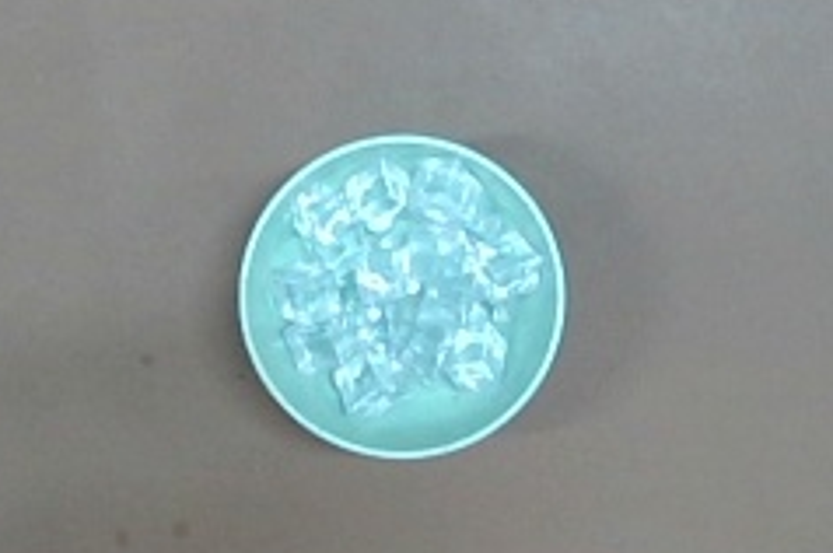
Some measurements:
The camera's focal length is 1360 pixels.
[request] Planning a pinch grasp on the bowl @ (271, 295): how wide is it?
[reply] About 13.6 cm.
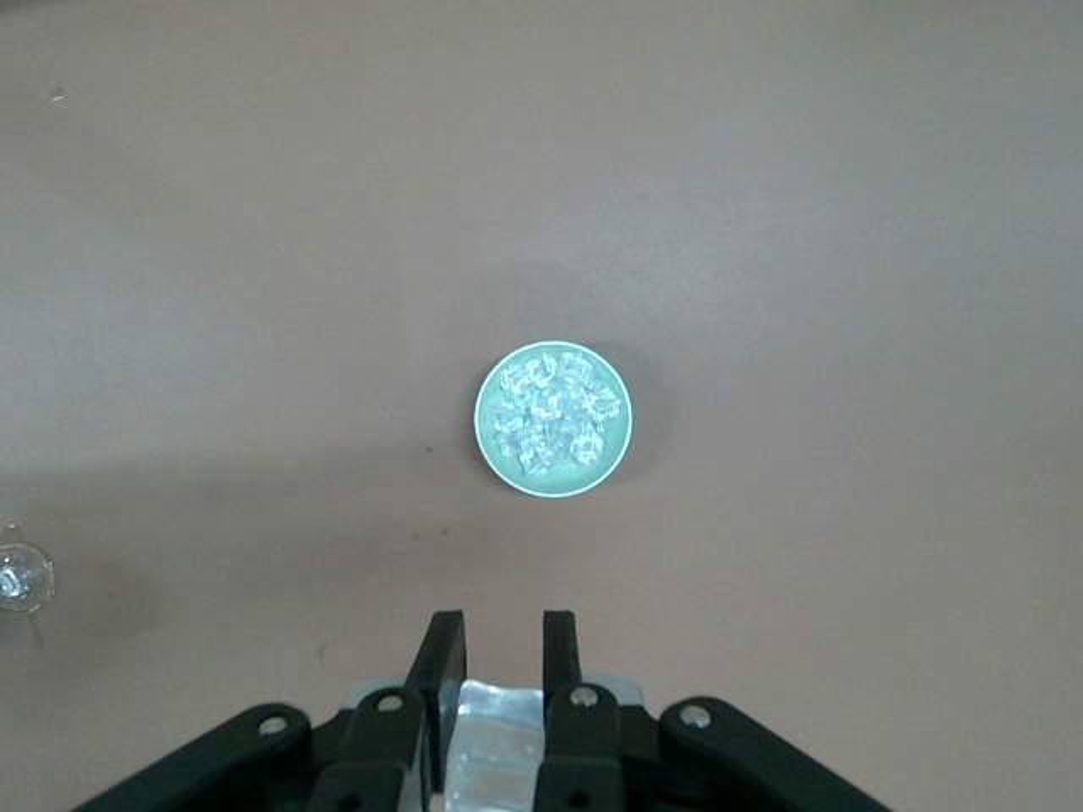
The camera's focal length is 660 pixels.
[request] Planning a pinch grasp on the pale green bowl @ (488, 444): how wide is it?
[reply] About 13.5 cm.
